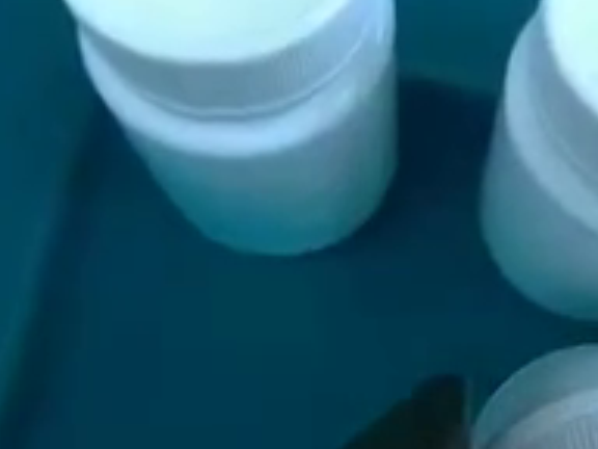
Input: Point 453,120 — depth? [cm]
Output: ~18.3 centimeters
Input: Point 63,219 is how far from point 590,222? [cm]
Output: ~9.6 centimeters
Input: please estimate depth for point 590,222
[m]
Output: ~0.126 meters
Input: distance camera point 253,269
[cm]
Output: ~18.0 centimeters
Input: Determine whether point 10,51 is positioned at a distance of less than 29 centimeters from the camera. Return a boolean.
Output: true
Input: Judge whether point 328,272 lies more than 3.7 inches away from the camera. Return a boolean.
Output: true
